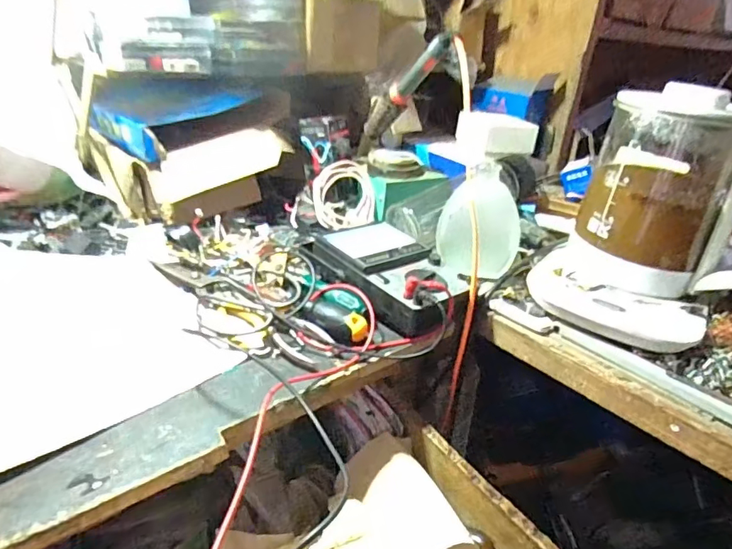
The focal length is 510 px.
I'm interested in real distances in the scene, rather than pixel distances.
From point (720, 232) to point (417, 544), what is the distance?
41.3 cm

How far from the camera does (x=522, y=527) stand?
43.9 cm

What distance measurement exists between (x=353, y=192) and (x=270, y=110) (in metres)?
0.17

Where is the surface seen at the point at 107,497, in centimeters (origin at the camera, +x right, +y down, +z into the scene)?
(-17.4, 15.0, 34.1)

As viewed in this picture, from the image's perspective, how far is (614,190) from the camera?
1.697 feet

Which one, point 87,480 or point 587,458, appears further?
point 587,458

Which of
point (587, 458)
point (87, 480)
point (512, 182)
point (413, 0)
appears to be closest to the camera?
point (87, 480)

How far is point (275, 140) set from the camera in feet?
2.31

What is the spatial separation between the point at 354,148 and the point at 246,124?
0.17 metres

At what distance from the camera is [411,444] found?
20.99 inches

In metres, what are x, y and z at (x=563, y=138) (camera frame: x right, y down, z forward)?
(0.394, -0.271, 1.014)

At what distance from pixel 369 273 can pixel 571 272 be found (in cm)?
22.6

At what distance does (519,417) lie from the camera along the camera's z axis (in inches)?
32.37

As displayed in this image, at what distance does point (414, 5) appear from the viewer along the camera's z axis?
2.895 feet

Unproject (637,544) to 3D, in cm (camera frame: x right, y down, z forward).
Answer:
(37.4, 37.1, 69.7)

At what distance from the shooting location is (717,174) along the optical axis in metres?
0.48

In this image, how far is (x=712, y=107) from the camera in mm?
475

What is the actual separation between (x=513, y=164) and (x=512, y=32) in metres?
0.51

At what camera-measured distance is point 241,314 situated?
1.671 feet

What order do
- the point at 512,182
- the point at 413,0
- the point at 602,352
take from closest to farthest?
1. the point at 602,352
2. the point at 512,182
3. the point at 413,0

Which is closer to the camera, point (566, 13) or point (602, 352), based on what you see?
point (602, 352)

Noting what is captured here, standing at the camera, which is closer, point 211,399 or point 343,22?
point 211,399

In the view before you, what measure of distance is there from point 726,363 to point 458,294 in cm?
25.1
